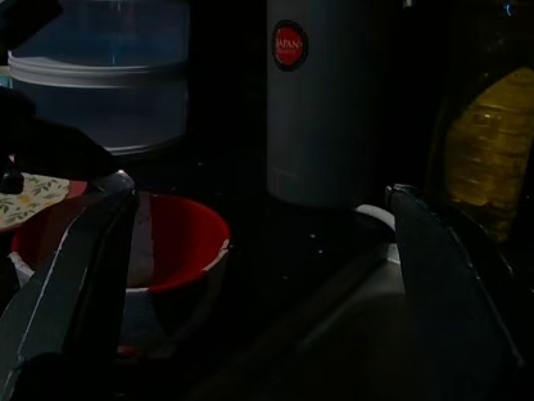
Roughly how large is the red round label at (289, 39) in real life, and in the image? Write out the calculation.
True span ≈ 4.2 cm
Edge pixels: (289, 22), (289, 68)
Span in the image = 68 - 22 = 46 px
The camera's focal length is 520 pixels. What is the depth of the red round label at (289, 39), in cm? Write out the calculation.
Distance from the camera = focal length · true span / span in the image = 520 · 4.2 / 46 = 47.5 cm
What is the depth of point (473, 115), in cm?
46.3
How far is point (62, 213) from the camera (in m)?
0.321
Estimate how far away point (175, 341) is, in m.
0.281
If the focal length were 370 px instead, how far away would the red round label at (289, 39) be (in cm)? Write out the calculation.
Distance from the camera = focal length · true span / span in the image = 370 · 4.2 / 46 = 33.8 cm
